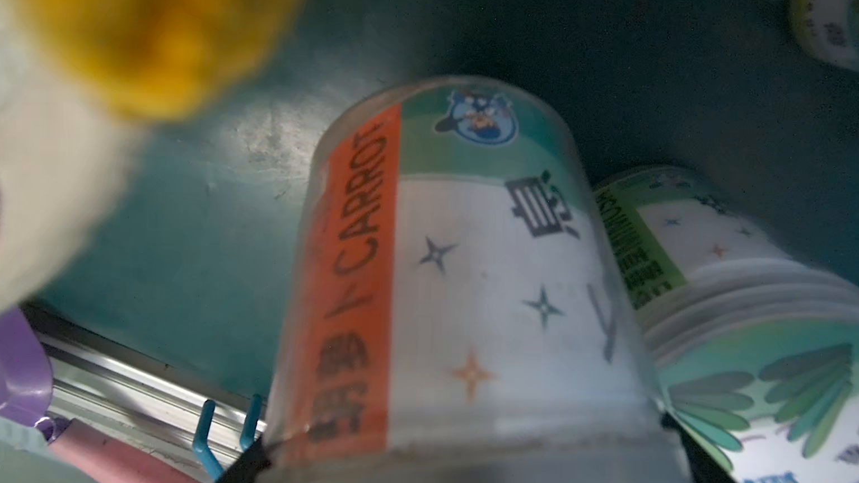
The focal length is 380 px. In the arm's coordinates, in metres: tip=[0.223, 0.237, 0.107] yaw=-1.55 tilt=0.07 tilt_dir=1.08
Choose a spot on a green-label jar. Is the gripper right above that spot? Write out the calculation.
Green-label jar: pixel (775, 370)
Spot straight below the gripper: (473, 251)
Error right in the picture ≈ 0.074 m
Error up in the picture ≈ 0.017 m (as if seen from straight overhead; perspective puts the point's pixel below the landing spot)
Picture right, in the arm's axes = (cos(yaw), sin(yaw)) = (cos(-1.55), sin(-1.55)) = (0.021, -1.000)
Picture up, in the arm's axes = (-sin(yaw), cos(yaw)) = (1.000, 0.021)
Move = error right × picture right + error up × picture up = 0.074 × (0.021, -1.000) + 0.017 × (1.000, 0.021) = (0.019, -0.074) m
New position = tip + move = (0.223, 0.237) + (0.019, -0.074) = (0.242, 0.163) m
Distance to move = √(0.019² + (-0.074)²) = 0.076 m
Lined up (within 0.02 m)? 0.076 ≥ 0.02, so no
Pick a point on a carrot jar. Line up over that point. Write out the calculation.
Carrot jar: pixel (438, 282)
Spot straight below the gripper: (473, 251)
Error right in the picture ≈ -0.007 m
Error up in the picture ≈ 0.051 m (as if seen from straight overhead; perspective puts the point's pixel below the landing spot)
Picture right, in the arm's axes = (cos(yaw), sin(yaw)) = (cos(-1.55), sin(-1.55)) = (0.021, -1.000)
Picture up, in the arm's axes = (-sin(yaw), cos(yaw)) = (1.000, 0.021)
Move = error right × picture right + error up × picture up = -0.007 × (0.021, -1.000) + 0.051 × (1.000, 0.021) = (0.051, 0.008) m
New position = tip + move = (0.223, 0.237) + (0.051, 0.008) = (0.274, 0.245) m
Distance to move = √(0.051² + 0.008²) = 0.052 m
Lined up already (within 0.02 m)? 0.052 ≥ 0.02, so no
